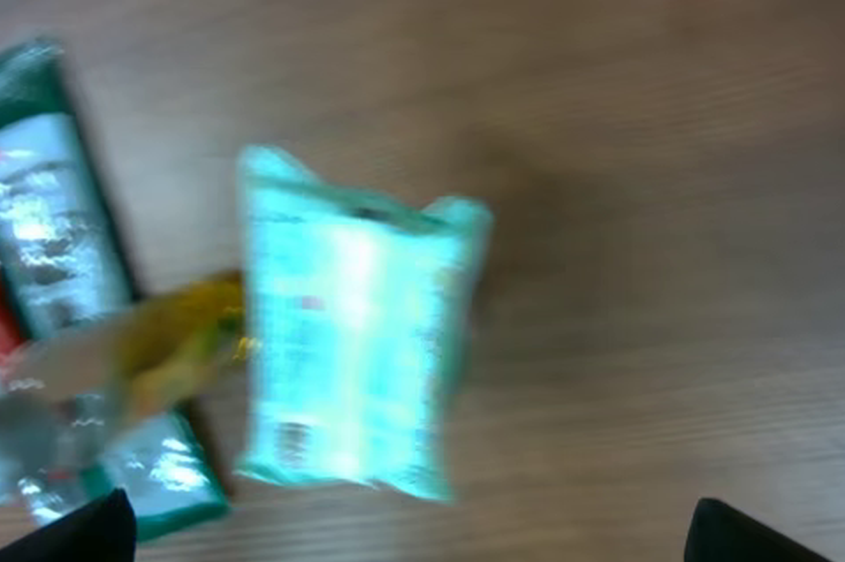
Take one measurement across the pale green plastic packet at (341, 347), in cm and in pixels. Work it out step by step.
Real size ~ 11.0 cm
Edge pixels: (322, 483), (365, 192)
Size in the image = sqrt((365 - 322)**2 + (483 - 192)**2) = 294 px
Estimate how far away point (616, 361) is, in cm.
29.2
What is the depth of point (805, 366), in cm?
27.6
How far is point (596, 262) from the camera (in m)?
0.282
